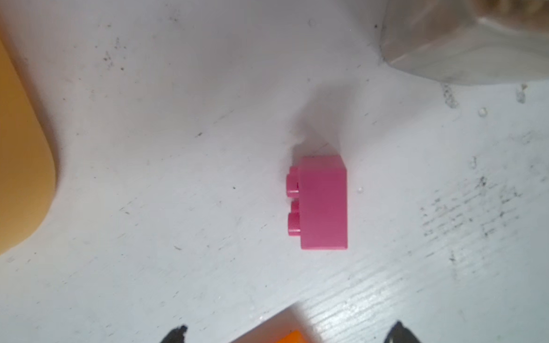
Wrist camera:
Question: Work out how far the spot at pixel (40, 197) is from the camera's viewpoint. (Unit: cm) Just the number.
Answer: 15.5

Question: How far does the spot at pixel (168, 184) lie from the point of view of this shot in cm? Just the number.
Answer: 16.4

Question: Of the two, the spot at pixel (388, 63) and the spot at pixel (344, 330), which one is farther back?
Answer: spot at pixel (344, 330)

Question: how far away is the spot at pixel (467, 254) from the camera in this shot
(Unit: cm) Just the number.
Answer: 15.2

